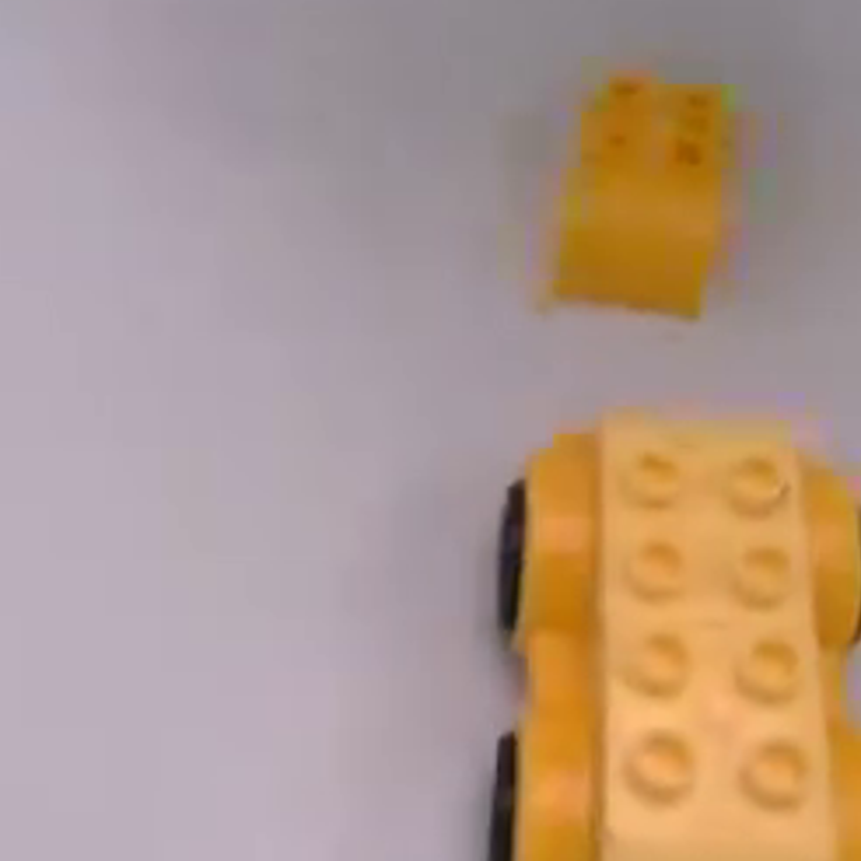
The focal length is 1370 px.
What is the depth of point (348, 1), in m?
0.342
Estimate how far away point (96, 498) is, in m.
0.263
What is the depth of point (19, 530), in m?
0.259
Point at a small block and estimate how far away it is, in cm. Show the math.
Location: (649, 201)
Opposite edges: (629, 310), (662, 82)
Apparent size = sqrt((662 - 629)**2 + (310 - 82)**2) = 230 px
Physical size ~ 5.0 cm
Depth = focal length * physical size / apparent size = 1370 * 5.0 / 230 = 29.8 cm
